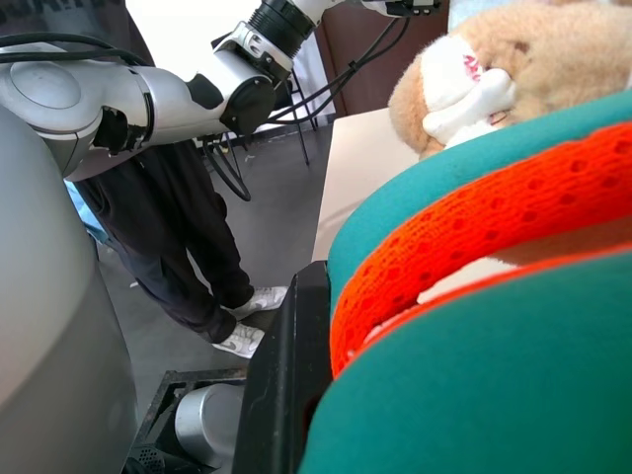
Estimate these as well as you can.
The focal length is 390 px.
Depth of the backpack strap at (474, 207) from the viewer, in cm? Roughly is fine. Say it as you would aloud. -> Six centimetres
I'm trying to figure out if pixel (181, 78) or pixel (26, 272) is closer to the camera. Which? -> Pixel (26, 272)
Where along the depth axis is pixel (294, 391), counting from the camera, in cm? Roughly is fine. Say it as you would aloud. -> Seven centimetres
Is pixel (141, 82) nearer to the camera than pixel (443, 416), or the other way round? -> Pixel (443, 416)
